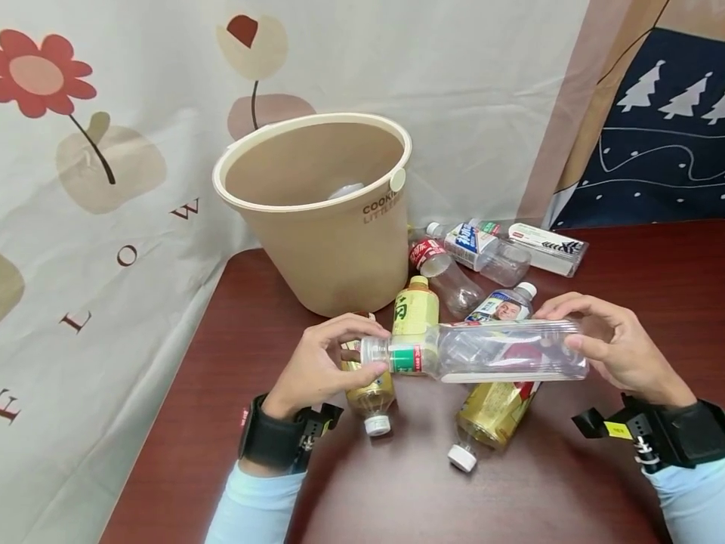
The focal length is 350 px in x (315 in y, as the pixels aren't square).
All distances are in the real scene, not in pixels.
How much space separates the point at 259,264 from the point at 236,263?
2.00 inches

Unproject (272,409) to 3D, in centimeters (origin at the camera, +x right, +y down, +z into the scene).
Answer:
(-8.5, 14.4, 34.0)

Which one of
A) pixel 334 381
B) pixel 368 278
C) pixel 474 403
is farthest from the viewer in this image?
pixel 368 278

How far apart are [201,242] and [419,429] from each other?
20.26 inches

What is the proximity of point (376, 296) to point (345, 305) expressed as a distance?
0.174ft

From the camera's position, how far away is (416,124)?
527mm

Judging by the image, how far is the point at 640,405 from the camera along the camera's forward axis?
1.023 ft

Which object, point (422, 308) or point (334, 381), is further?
point (422, 308)

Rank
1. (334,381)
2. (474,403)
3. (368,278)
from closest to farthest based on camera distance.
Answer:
(334,381) → (474,403) → (368,278)

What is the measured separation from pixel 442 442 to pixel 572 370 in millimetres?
207

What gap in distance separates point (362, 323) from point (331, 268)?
157 millimetres

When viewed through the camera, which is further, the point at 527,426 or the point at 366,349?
the point at 527,426

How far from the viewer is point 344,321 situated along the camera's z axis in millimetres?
347

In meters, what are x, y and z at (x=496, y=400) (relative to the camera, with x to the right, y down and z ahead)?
(0.158, 0.168, 0.409)

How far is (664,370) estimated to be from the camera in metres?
0.288

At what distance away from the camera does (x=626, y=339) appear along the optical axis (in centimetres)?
30.1

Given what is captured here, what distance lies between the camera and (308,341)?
1.127ft

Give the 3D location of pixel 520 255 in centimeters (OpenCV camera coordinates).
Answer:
(26.4, -3.2, 57.2)

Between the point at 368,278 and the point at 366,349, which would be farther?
the point at 368,278

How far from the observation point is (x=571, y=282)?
0.587 metres

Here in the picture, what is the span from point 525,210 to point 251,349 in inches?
22.22

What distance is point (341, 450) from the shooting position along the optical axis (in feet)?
1.543

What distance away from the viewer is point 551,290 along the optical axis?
1.913ft
